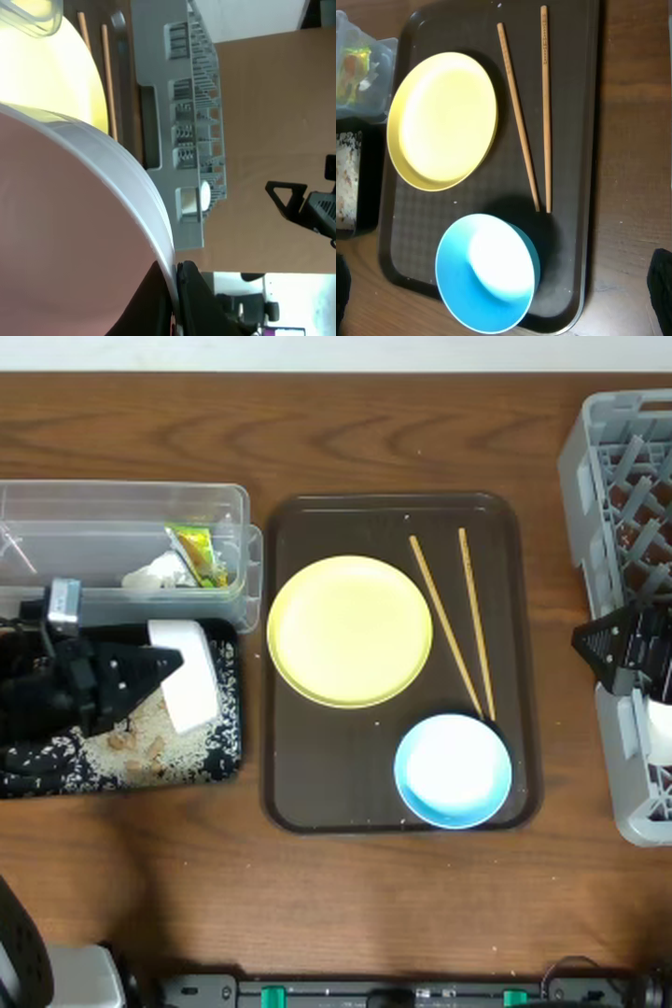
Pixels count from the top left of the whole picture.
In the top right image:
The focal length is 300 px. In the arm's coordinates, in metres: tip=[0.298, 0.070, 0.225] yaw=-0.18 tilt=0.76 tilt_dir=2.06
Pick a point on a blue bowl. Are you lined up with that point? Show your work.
Blue bowl: at (487, 271)
Going straight down, the gripper lands at: (614, 232)
Offset right in the image ≈ -0.141 m
Offset up in the image ≈ -0.051 m
Image right, in the arm's axes = (cos(yaw), sin(yaw)) = (cos(-0.18), sin(-0.18)) = (0.984, -0.179)
Image up, in the arm's axes = (-sin(yaw), cos(yaw)) = (0.179, 0.984)
Move = offset right · image right + offset up · image up = -0.141 · (0.984, -0.179) + (-0.051) · (0.179, 0.984) = (-0.148, -0.025) m
Target = tip + move = (0.298, 0.070) + (-0.148, -0.025) = (0.150, 0.045) m
Length of the move = √((-0.148)² + (-0.025)²) = 0.150 m
Lined up (within 0.02 m)? 0.150 ≥ 0.02, so no
